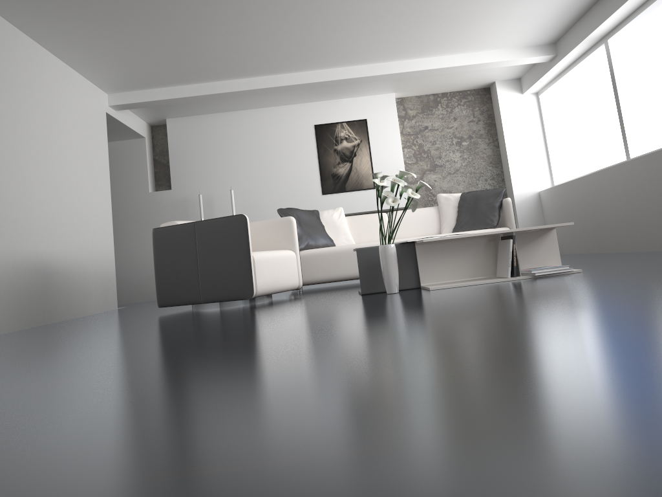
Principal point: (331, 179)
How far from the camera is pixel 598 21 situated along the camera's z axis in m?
5.72

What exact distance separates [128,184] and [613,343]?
24.7 feet

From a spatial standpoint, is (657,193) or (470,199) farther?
(470,199)

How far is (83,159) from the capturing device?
588 cm

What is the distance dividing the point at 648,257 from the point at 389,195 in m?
2.27

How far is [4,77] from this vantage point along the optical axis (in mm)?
4551

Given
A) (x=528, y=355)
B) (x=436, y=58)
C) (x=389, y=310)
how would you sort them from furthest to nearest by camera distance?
1. (x=436, y=58)
2. (x=389, y=310)
3. (x=528, y=355)

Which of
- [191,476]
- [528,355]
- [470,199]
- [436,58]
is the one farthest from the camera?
[436,58]

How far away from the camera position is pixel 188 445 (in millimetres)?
845

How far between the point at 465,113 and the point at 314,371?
7.43 meters

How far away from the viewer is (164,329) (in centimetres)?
291

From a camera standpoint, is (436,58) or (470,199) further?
(436,58)

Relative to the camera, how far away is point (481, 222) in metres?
5.60

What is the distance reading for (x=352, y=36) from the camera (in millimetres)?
5868

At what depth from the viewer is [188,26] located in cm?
520

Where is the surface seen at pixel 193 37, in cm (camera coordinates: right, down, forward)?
(-131, -136, 545)

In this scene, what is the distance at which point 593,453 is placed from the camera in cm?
63

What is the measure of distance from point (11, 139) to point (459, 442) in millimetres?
4752

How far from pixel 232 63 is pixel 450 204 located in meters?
2.81

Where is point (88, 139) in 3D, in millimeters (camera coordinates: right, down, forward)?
(-2580, -433, 6065)

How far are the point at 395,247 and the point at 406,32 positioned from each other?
9.86 ft

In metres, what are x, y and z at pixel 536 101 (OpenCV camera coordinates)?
(2.90, -1.11, 8.05)

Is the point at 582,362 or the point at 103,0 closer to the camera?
the point at 582,362
